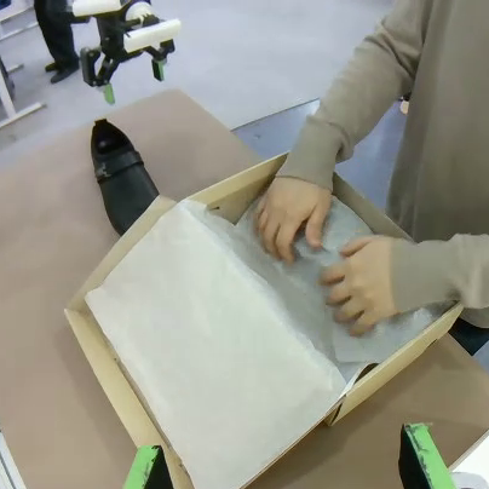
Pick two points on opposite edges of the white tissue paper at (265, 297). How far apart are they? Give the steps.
Real size: about 37.5 cm
Opposite edges: (147, 402), (356, 217)
Apparent size = sqrt((356 - 147)^2 + (402 - 217)^2) = 279 px
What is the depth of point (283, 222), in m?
0.550
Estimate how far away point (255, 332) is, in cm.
46.8
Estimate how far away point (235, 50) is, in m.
2.807
